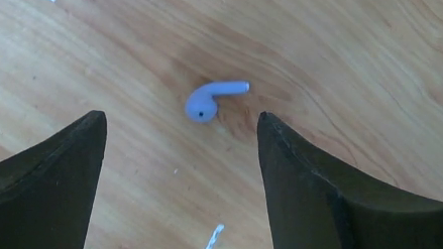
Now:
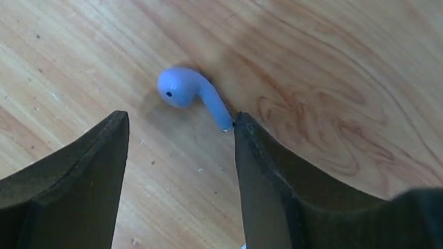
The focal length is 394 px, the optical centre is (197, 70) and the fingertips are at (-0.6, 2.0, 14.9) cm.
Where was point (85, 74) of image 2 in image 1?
[76, 104]
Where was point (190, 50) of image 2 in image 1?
[162, 76]
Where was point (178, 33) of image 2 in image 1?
[152, 64]
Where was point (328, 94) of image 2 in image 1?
[265, 96]
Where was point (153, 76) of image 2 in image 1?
[133, 99]
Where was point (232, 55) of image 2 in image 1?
[194, 76]
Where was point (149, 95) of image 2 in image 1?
[132, 114]
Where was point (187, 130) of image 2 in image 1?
[162, 138]
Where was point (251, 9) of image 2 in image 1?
[205, 40]
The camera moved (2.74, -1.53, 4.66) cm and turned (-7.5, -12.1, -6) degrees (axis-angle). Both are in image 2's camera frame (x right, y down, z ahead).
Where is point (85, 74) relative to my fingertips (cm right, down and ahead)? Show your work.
Same point in image 1: (76, 104)
Lens distortion: small
Corrected for the turn = (76, 104) rotated by (7.5, 12.1, 6) degrees = (163, 44)
Disparity in x = 163 - 85 = 78 px
Pixels from centre = 163 - 197 = -34 px
Depth = (focal length × move right - pixels from centre × move ahead) / disparity = (394 × 2.74 - (-34) × 4.66) / 78 = (1079.56 - (-158.44)) / 78 = 1238 / 78 = 15.9 cm
Right of the camera = (x - centre x) × depth / focal length = (85 - 197) × 15.9 / 394 = -4.5 cm
Down from the camera = (y - centre y) × depth / focal length = (74 - 70) × 15.9 / 394 = 0.2 cm
Offset = (right, down, depth) - fingertips = (-4.5, 0.2, 15.9) - (-0.6, 2.0, 14.9) = (-3.9, -1.8, 1.0) cm
Between the fingers? no
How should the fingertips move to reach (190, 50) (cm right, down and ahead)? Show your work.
Same point in image 1: (162, 76)
Lens distortion: small
Corrected for the turn = (162, 76) rotated by (7.5, 12.1, 6) degrees = (248, 25)
Disparity in x = 248 - 190 = 58 px
Pixels from centre = 248 - 197 = 51 px
Depth = (focal length × move right - pixels from centre × move ahead) / disparity = (394 × 2.74 - 51 × 4.66) / 58 = (1079.56 - 237.66) / 58 = 841.9 / 58 = 14.5 cm
Right of the camera = (x - centre x) × depth / focal length = (190 - 197) × 14.5 / 394 = -0.3 cm
Down from the camera = (y - centre y) × depth / focal length = (50 - 70) × 14.5 / 394 = -0.7 cm
Offset = (right, down, depth) - fingertips = (-0.3, -0.7, 14.5) - (-0.6, 2.0, 14.9) = (0.3, -2.7, -0.4) cm
Between the fingers? no
